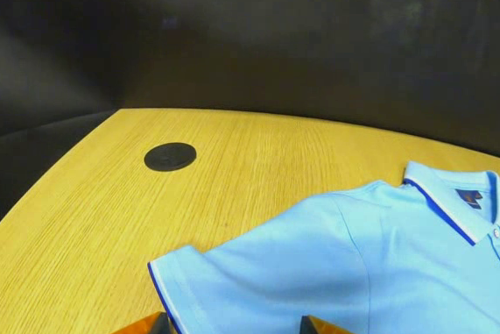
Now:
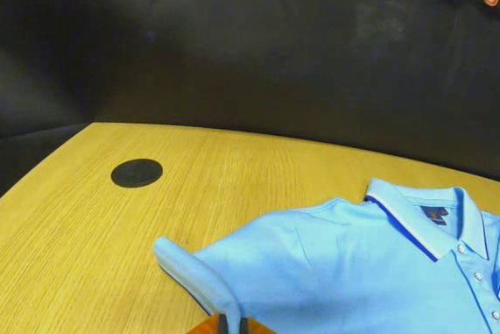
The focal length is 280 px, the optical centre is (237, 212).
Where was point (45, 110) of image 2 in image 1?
[70, 99]
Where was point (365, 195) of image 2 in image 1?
[403, 177]
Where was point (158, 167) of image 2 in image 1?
[192, 150]
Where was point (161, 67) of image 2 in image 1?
[188, 53]
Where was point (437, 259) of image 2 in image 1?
[474, 243]
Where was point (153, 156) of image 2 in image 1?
[185, 140]
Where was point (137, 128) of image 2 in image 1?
[166, 112]
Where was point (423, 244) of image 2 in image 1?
[461, 227]
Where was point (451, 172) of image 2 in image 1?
[480, 155]
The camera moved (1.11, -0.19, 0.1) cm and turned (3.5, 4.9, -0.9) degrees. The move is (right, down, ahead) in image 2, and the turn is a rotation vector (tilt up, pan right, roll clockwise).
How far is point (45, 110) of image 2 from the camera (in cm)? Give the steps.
Same point in image 1: (70, 99)
Lens distortion: too large to triangulate
Depth by eye ~ 30.1 cm
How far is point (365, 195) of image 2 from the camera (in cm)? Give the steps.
Same point in image 1: (403, 177)
Lens distortion: too large to triangulate
Depth by eye ~ 25.3 cm
